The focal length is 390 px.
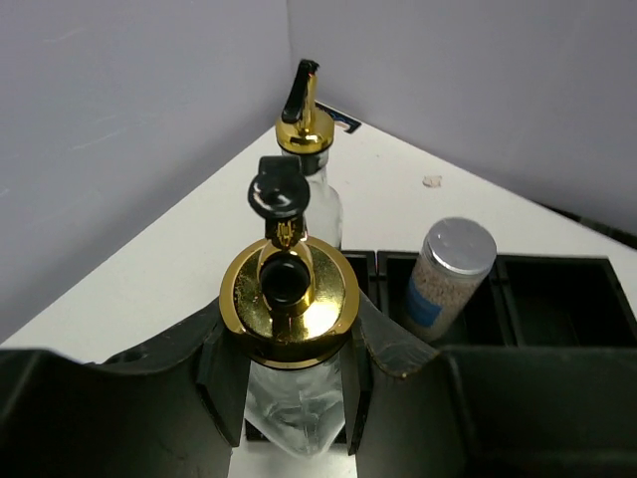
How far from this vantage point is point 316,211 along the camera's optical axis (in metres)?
0.28

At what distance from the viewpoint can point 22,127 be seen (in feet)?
1.26

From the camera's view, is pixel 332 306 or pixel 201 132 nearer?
pixel 332 306

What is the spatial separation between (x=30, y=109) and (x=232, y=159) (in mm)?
273

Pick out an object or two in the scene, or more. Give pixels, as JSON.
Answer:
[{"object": "glass bottle", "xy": [289, 299]}]

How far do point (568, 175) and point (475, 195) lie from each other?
0.395 feet

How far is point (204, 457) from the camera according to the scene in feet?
0.27

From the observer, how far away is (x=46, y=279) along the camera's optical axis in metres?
0.48

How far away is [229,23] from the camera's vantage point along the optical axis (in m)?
0.52

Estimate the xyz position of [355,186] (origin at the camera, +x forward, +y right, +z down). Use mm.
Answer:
(569, 65, -81)

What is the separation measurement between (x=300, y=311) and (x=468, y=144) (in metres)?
0.55

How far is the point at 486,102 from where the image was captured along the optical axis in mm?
517

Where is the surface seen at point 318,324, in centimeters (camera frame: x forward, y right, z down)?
(10.6, 0.2, 2.2)

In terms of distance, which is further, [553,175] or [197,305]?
[553,175]

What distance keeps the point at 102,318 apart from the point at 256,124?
0.39 metres

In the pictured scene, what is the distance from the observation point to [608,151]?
0.47 metres

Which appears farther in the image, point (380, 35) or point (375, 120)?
point (375, 120)

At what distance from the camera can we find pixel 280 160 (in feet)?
0.32
